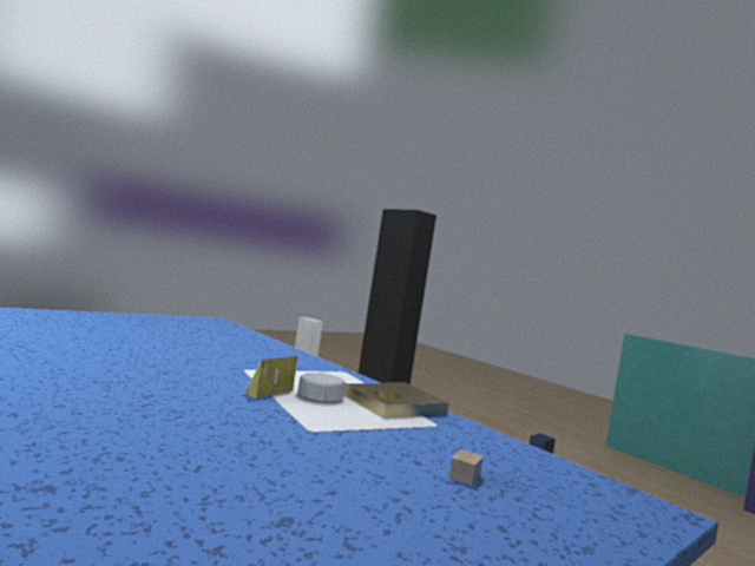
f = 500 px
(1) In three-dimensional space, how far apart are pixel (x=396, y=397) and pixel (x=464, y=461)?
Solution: about 307 mm
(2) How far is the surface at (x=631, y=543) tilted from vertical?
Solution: about 90°
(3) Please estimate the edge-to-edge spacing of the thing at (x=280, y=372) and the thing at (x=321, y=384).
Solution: about 11 mm
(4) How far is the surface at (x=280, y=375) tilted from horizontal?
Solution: about 90°
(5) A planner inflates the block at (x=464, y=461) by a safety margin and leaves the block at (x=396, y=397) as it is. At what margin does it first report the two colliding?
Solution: about 194 mm
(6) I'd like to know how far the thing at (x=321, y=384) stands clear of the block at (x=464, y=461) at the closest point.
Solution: about 279 mm
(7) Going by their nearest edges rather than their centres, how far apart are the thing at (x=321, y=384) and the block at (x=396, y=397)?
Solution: about 11 mm
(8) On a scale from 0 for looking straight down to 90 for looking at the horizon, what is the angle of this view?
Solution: about 88°
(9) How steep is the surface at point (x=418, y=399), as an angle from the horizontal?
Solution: about 2°
